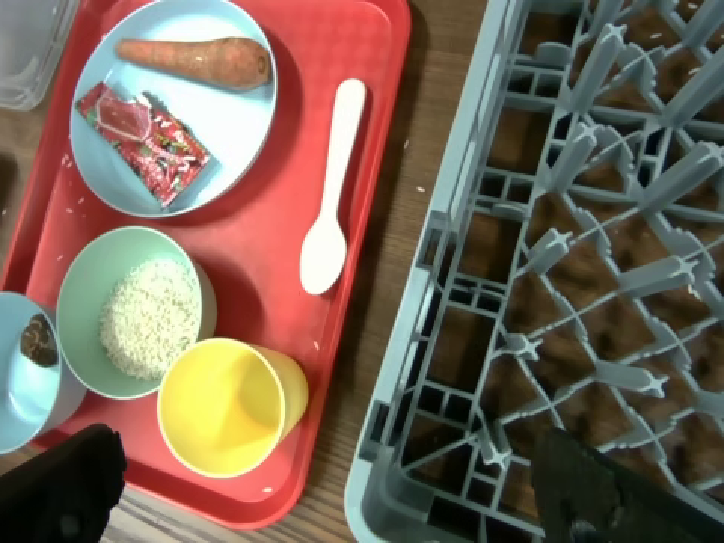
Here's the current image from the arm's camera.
<question>If the camera had to face the carrot squarely, which way would it rotate, left or right?</question>
<answer>Left</answer>
<question>Which side border of the image, left or right, has more space between it and the red wrapper?</question>
<answer>Right</answer>
